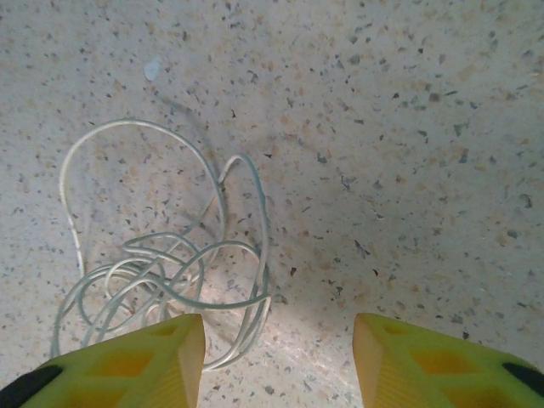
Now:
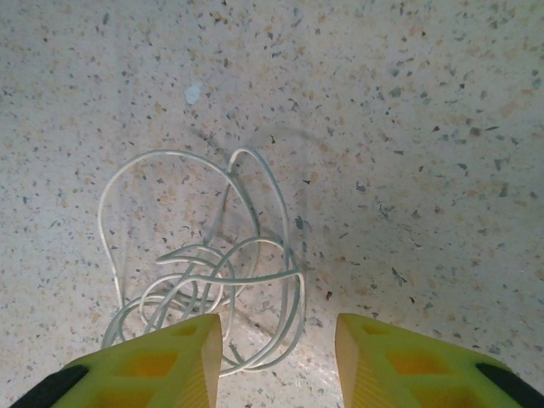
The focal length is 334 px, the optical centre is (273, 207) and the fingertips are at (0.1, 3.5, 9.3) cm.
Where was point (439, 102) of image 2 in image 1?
[398, 68]
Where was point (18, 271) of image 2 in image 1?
out of view
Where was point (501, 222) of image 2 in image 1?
[462, 189]
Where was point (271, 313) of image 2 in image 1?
[236, 292]
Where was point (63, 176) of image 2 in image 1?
[23, 160]
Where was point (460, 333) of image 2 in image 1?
[423, 304]
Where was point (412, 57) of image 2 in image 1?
[370, 22]
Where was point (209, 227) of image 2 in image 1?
[172, 206]
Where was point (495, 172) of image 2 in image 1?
[454, 138]
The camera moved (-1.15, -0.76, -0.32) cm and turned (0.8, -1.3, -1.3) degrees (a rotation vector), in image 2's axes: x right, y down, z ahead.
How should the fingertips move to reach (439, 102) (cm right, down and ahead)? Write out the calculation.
Match in image 1: (398, 68)
Lens distortion: small
Without the rotation = (398, 68) rotated by (-0.8, 1.3, 1.3) degrees = (409, 75)
Disparity in x = 409 - 439 = -30 px
Pixels from centre = 409 - 273 = 136 px
Depth = (focal length * move right - pixels from centre * move ahead) / disparity = (334 * (-1.15) - 136 * (-0.32)) / (-30) = (-384.1 - (-43.52)) / (-30) = -340.58 / (-30) = 11.4 cm
Right of the camera = (x - centre x) * depth / focal length = (439 - 273) * 11.4 / 334 = 5.7 cm
Down from the camera = (y - centre y) * depth / focal length = (102 - 207) * 11.4 / 334 = -3.6 cm
Offset = (right, down, depth) - fingertips = (5.7, -3.6, 11.4) - (0.1, 3.5, 9.3) = (5.6, -7.1, 2.1) cm
Between the fingers? no
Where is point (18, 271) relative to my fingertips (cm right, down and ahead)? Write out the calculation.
Match in image 1: out of view, so can't triangulate
Depth ~ 18.3 cm
Right of the camera ~ -14.2 cm
Down from the camera ~ 3.6 cm
Offset = (right, down, depth) - fingertips = (-14.2, 3.6, 18.3) - (0.1, 3.5, 9.3) = (-14.3, 0.1, 9.0) cm
Between the fingers? no
